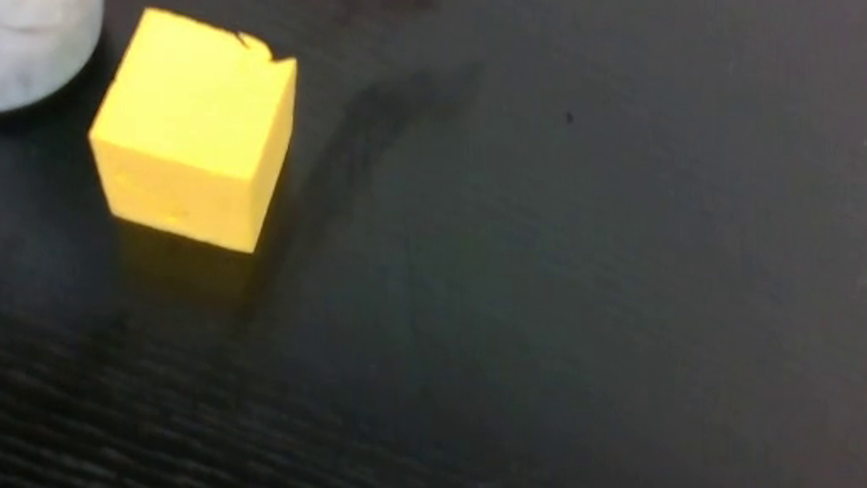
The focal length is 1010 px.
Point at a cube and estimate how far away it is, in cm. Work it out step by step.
Position in the image: (194, 120)
Endpoints: (161, 228), (222, 31)
Span in the image = sqrt((222 - 161)^2 + (228 - 31)^2) = 206 px
True span ≈ 4.9 cm
Depth = focal length * true span / span in the image = 1010 * 4.9 / 206 = 24.0 cm
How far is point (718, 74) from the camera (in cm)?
30.7
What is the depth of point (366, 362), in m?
0.247
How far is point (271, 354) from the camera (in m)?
0.242
